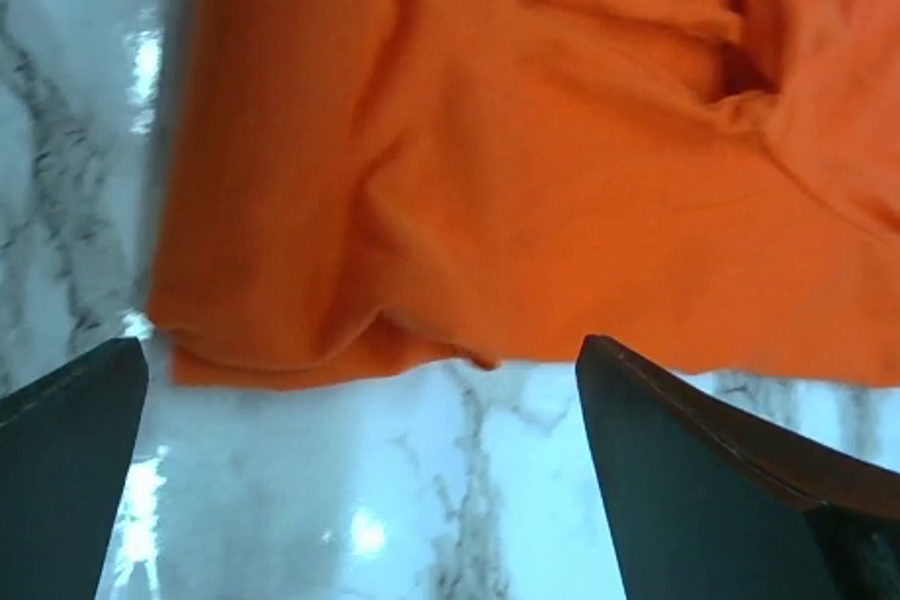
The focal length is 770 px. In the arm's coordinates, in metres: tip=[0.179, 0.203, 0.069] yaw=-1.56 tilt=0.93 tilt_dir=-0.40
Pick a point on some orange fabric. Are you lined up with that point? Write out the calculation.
Orange fabric: at (632, 63)
Where the gripper would land if it went straight down: (287, 332)
Offset right in the image ~ 0.118 m
Offset up in the image ~ 0.074 m
Image right, in the arm's axes = (cos(yaw), sin(yaw)) = (cos(-1.56), sin(-1.56)) = (0.011, -1.000)
Image up, in the arm's axes = (-sin(yaw), cos(yaw)) = (1.000, 0.011)
Move = offset right * image right + offset up * image up = 0.118 * (0.011, -1.000) + 0.074 * (1.000, 0.011) = (0.075, -0.117) m
New position = tip + move = (0.179, 0.203) + (0.075, -0.117) = (0.254, 0.086) m
Length of the move = sqrt(0.075**2 + (-0.117)**2) = 0.139 m
Lined up (within 0.02 m)? 0.139 >= 0.02, so no
